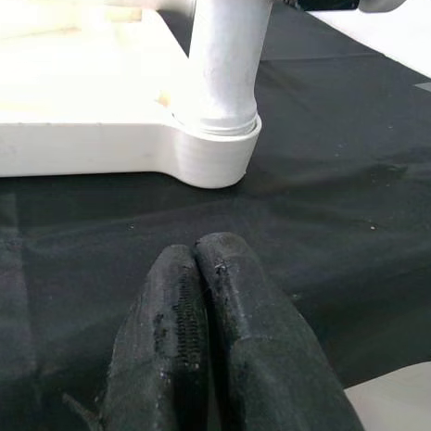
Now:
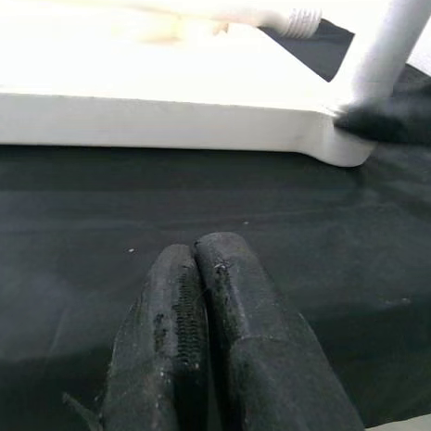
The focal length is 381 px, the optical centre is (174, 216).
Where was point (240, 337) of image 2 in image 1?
on the gripper
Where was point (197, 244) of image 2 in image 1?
on the gripper
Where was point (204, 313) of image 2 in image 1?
on the gripper
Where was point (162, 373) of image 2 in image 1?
on the gripper
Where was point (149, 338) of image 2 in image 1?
on the gripper
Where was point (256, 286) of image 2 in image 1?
on the gripper
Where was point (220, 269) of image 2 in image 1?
on the gripper
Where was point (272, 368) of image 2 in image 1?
on the gripper
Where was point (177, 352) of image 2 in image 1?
on the gripper
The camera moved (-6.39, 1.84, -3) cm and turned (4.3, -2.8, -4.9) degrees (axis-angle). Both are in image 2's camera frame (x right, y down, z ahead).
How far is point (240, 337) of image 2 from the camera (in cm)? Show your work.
Same point in image 1: it moves with the camera, so can't triangulate
Depth by eye ≈ 6.2 cm
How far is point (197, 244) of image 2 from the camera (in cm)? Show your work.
Same point in image 1: it moves with the camera, so can't triangulate
Depth by eye ≈ 8.9 cm
